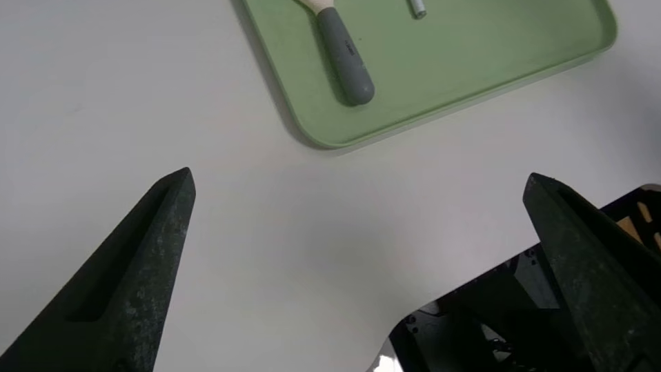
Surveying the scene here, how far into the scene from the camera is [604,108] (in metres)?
0.463

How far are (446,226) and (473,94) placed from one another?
5.03 inches

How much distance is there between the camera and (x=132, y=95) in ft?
1.068

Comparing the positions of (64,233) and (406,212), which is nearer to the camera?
(64,233)

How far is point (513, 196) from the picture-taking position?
1.332 ft

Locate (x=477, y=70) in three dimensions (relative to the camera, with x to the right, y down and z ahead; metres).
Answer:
(0.138, -0.108, 0.421)

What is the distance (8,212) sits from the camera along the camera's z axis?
0.286m

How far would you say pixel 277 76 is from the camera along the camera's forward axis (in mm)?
351

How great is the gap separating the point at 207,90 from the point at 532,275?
39.0 cm

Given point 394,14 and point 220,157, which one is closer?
point 220,157

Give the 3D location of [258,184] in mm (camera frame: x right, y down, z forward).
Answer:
(-55, -1, 339)

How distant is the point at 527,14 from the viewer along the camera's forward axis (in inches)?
17.95

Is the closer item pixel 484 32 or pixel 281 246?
pixel 281 246

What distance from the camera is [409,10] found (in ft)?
1.354

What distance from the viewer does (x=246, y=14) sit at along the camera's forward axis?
36.7cm

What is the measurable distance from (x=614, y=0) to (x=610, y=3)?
0.033 feet

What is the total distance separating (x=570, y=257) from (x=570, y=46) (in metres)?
0.442

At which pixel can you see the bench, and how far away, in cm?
(59, 119), 30.7 cm
